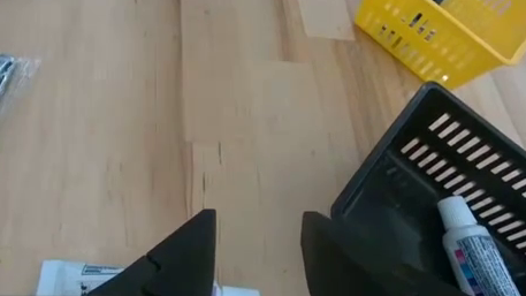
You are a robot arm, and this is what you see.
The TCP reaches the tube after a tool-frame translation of 0.12 metres to the right, 0.06 metres down and 0.08 metres forward.
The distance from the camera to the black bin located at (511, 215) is 0.22 metres.
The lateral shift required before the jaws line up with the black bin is 0.16 metres to the right.
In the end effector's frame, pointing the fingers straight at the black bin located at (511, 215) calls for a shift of 0.16 metres to the right and 0.05 metres down.
